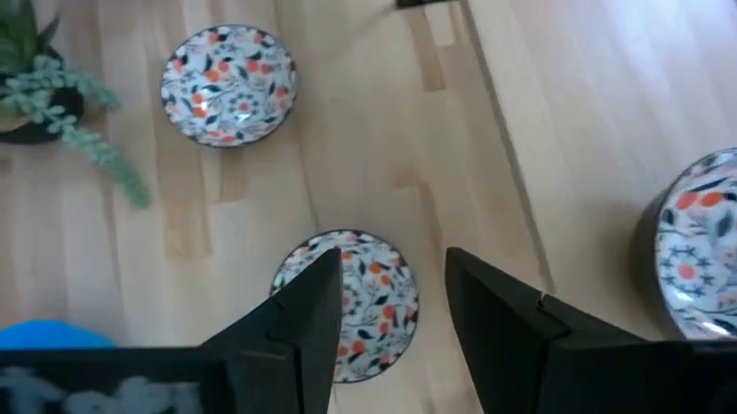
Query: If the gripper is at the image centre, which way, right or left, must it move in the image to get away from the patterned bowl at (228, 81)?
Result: Right.
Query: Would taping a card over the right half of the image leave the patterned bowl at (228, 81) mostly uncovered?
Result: Yes.
